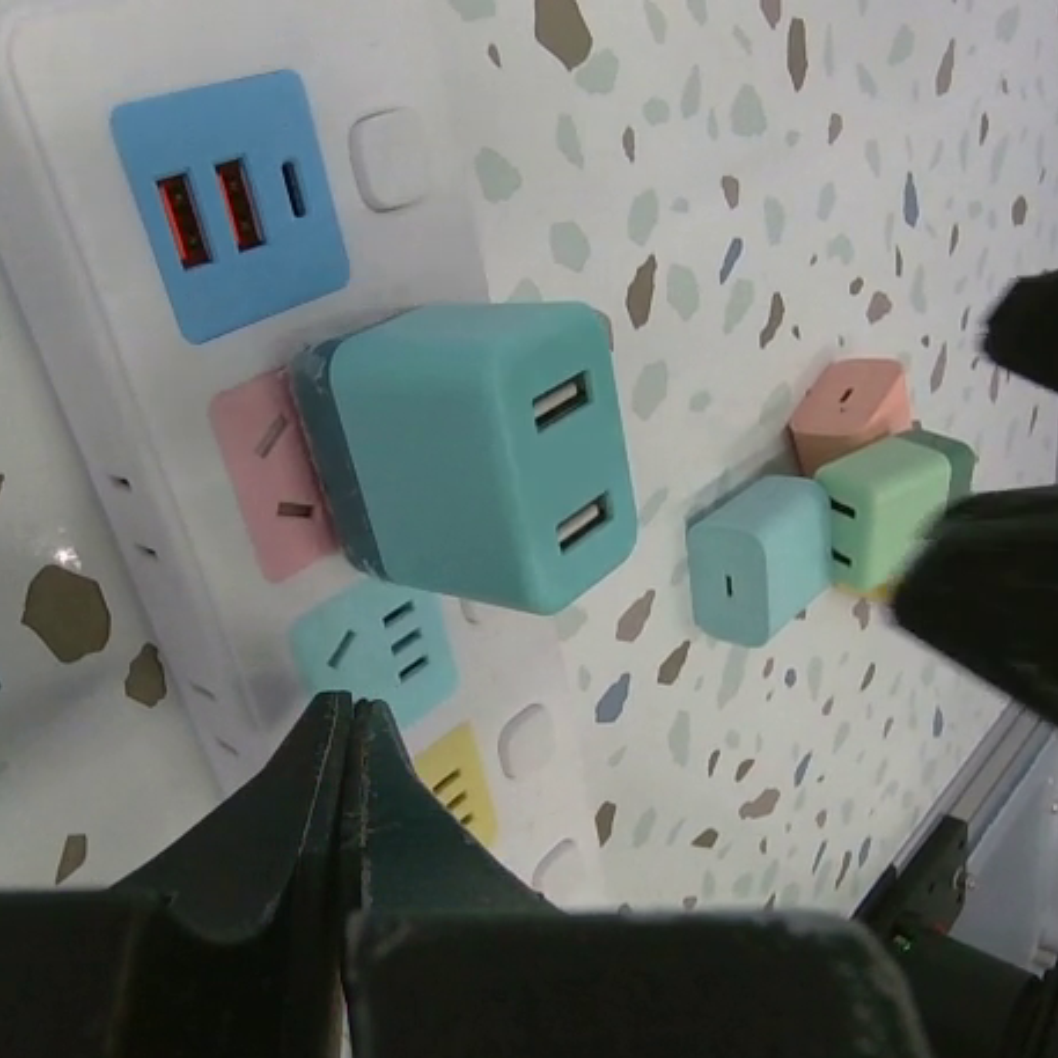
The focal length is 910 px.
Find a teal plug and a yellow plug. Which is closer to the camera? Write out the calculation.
Teal plug: pixel (461, 422), depth ≈ 11.6 cm
Yellow plug: pixel (450, 769), depth ≈ 19.0 cm
Compare the depths: 11.6 < 19.0
Closer: teal plug
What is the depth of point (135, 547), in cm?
15.4
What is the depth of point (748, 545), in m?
0.28
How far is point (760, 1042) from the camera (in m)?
0.03
